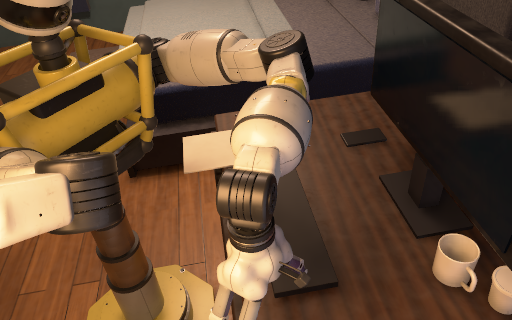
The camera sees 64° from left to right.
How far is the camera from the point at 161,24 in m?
3.13

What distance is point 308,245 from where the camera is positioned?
3.613 feet

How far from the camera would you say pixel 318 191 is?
1296 millimetres

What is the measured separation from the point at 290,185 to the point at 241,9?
234.4cm

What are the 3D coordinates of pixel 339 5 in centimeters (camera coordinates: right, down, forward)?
(67.5, -124.8, 334.4)

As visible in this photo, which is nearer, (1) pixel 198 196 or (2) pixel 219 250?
(2) pixel 219 250

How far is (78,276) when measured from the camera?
81.06 inches

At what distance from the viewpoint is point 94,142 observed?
3.756ft

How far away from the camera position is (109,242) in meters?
1.38

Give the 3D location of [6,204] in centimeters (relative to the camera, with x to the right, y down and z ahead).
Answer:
(-30.9, 5.5, 51.2)

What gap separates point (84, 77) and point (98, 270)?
1.38 metres

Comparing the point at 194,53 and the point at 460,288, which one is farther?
the point at 194,53

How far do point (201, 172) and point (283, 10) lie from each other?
1.59 m

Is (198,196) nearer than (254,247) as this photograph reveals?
No

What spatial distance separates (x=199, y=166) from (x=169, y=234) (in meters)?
0.93

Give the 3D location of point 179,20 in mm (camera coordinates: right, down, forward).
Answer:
(-586, -1068, 3168)

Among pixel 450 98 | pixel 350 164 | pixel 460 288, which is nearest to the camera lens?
pixel 450 98

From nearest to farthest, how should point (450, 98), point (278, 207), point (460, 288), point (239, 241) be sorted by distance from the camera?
point (239, 241) → point (450, 98) → point (460, 288) → point (278, 207)

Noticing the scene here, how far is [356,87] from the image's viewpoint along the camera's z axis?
8.626ft

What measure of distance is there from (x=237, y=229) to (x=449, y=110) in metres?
0.58

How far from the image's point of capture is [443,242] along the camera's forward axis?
1.01 metres

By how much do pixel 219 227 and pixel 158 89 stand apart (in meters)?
0.89

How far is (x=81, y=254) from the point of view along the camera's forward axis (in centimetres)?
217.1
